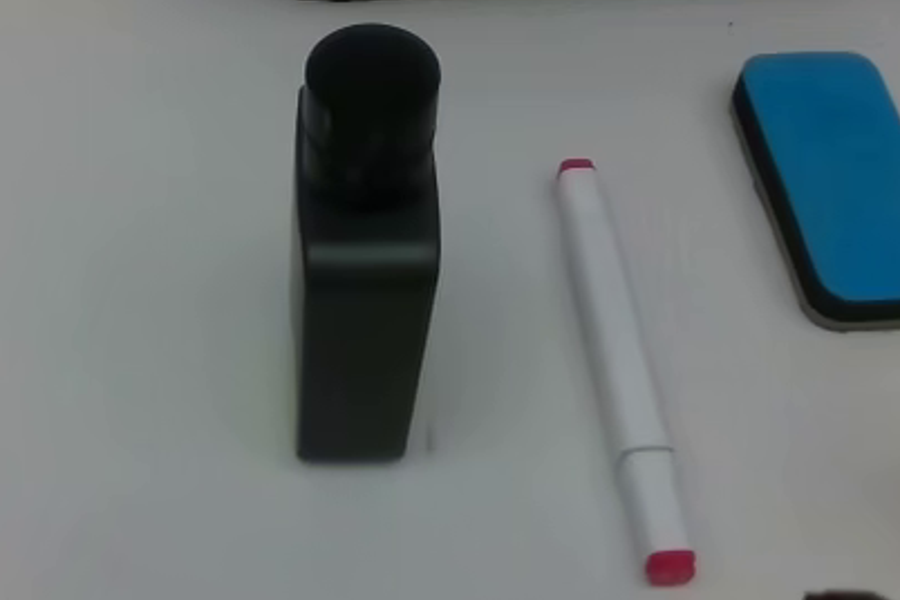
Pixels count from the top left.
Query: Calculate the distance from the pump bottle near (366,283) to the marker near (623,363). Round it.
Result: Straight line: 12 cm.
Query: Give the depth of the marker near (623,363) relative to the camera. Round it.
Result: It's 42 cm away.
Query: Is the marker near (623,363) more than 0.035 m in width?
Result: No
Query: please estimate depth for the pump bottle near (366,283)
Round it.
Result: The pump bottle near (366,283) sits about 33 cm away.
